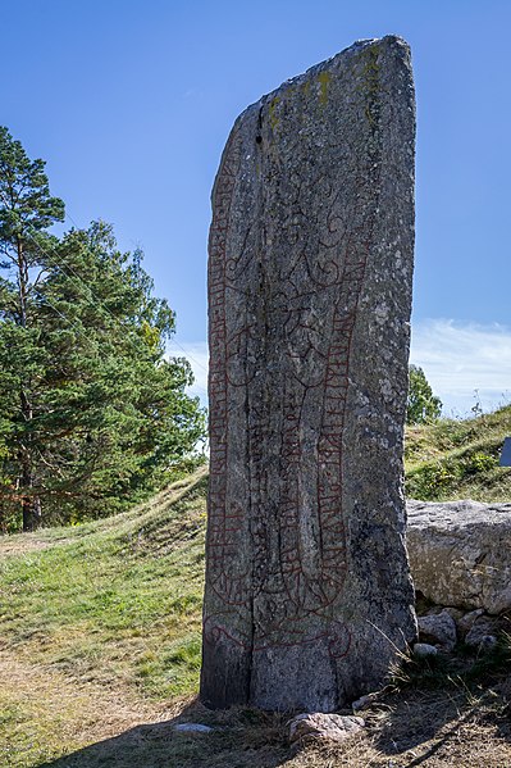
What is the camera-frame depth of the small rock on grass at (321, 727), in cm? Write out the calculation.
Edges: (287, 728), (364, 726)
Real size parallel to the image plane ≈ 40.3 cm
Size in the image = √((364 − 287)² + (728 − 726)²) = 77 px
Focal length ≈ 850 px
Distance = focal length × real size ÷ size in the image = 850 × 40.3 ÷ 77 = 444.9 cm
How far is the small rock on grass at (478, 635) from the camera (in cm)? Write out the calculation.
Edges: (480, 617), (480, 650)
Real size parallel to the image plane ≈ 20.4 cm
Size in the image = 650 − 617 = 33 px
Distance = focal length × real size ÷ size in the image = 850 × 20.4 ÷ 33 = 525.5 cm
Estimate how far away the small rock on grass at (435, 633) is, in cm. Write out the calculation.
Edges: (445, 611), (445, 649)
Real size parallel to the image plane ≈ 24.5 cm
Size in the image = 649 − 611 = 38 px
Distance = focal length × real size ÷ size in the image = 850 × 24.5 ÷ 38 = 548.0 cm
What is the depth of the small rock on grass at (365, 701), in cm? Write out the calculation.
Edges: (351, 708), (378, 695)
Real size parallel to the image plane ≈ 17.1 cm
Size in the image = √((378 − 351)² + (708 − 695)²) = 30 px
Distance = focal length × real size ÷ size in the image = 850 × 17.1 ÷ 30 = 484.5 cm
